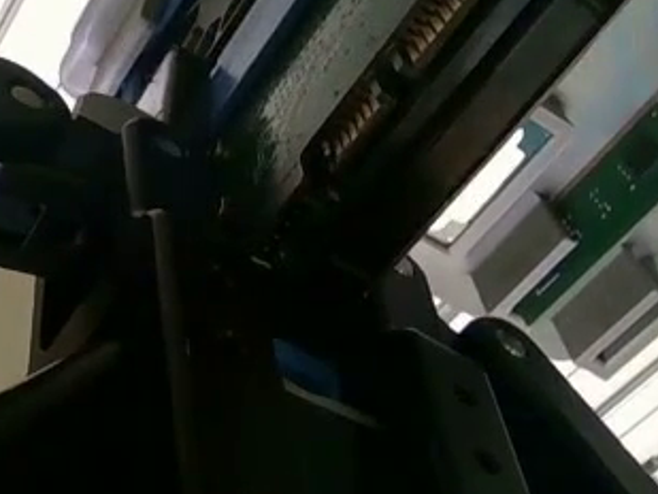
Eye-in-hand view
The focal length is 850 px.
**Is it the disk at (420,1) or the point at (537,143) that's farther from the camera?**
point at (537,143)

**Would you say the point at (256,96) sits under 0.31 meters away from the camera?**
yep

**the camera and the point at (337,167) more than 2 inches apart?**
yep

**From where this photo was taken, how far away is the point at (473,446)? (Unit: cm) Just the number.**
9.4

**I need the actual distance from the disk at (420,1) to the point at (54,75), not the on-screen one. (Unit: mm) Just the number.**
169

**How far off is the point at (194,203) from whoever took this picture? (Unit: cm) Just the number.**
11.0

